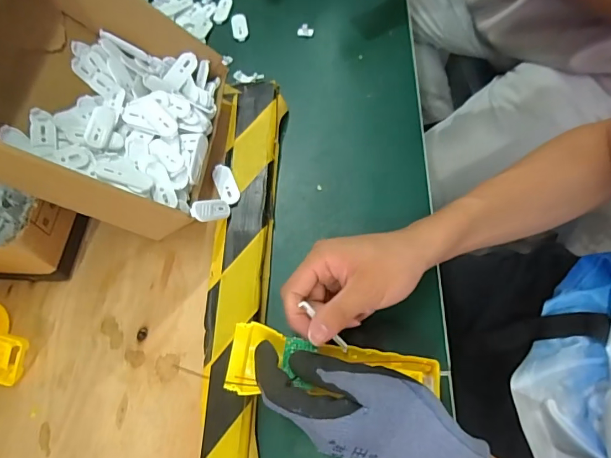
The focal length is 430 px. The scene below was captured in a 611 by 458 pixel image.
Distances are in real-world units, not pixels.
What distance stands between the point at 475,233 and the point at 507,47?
493 millimetres

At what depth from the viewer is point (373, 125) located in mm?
495

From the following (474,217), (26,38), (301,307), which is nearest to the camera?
(301,307)

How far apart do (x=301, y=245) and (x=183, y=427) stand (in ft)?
0.64

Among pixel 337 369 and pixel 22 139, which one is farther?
pixel 22 139

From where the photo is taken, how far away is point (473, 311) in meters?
0.52

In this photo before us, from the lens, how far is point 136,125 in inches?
16.56

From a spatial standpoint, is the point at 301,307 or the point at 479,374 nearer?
the point at 301,307

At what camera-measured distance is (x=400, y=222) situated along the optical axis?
1.400 feet

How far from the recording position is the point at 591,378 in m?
0.38

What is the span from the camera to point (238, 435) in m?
0.33

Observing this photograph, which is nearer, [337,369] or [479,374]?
[337,369]

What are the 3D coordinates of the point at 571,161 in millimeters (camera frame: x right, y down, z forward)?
(244, -60, 396)

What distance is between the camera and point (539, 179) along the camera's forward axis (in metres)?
0.39

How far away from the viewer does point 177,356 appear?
364 millimetres

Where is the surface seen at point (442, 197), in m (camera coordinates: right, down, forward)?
(0.219, -0.048, 0.688)

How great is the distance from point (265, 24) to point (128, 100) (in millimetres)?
242

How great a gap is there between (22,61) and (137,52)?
0.353ft

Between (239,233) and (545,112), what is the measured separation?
20.31 inches

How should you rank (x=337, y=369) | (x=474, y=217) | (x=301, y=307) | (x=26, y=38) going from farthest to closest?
(x=26, y=38) > (x=474, y=217) > (x=301, y=307) > (x=337, y=369)

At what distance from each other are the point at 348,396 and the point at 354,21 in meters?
0.49

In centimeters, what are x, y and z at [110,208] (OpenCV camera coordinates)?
(-16.5, -1.7, 36.8)

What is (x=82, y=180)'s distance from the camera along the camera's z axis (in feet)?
1.09
